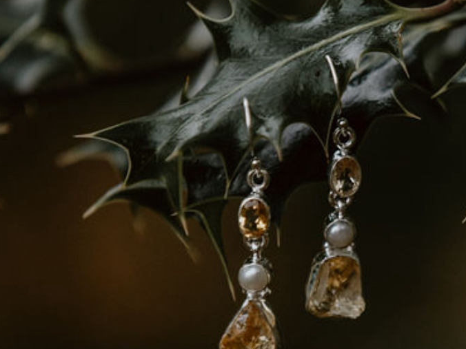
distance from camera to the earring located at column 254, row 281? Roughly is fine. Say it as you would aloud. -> Twenty-four centimetres.
